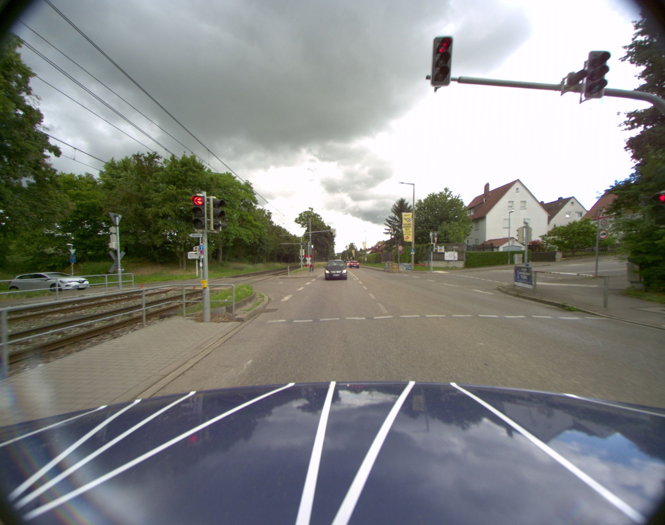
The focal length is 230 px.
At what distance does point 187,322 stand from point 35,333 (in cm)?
374

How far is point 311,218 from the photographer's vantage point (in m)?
56.3

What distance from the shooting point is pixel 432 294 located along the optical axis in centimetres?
1059

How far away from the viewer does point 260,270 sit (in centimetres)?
4081

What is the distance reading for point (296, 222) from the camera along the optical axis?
185ft

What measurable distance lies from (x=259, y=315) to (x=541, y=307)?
950 centimetres

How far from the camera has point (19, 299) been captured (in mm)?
10059

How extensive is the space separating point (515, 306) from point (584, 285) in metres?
7.35

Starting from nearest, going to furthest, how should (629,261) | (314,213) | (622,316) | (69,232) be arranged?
(622,316)
(629,261)
(69,232)
(314,213)

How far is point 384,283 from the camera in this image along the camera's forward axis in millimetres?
15155

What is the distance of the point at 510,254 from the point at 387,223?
28121 mm

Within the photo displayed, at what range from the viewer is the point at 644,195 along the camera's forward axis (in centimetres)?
827

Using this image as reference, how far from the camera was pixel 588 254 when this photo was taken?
27059 mm

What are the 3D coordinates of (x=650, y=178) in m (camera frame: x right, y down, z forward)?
(10.07, -2.76, 7.43)

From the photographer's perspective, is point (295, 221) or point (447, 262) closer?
point (447, 262)

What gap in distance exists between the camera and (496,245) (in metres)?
32.1

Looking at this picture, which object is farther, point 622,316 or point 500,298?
point 500,298

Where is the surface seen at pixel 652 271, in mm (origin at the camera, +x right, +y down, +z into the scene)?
(10620, 221, 7777)

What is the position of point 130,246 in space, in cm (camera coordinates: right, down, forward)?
(-2671, -241, 3068)

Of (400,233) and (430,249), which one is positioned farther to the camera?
(400,233)

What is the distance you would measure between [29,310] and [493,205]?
153ft

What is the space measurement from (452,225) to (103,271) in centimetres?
4240

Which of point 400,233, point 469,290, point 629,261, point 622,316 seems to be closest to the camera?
point 622,316
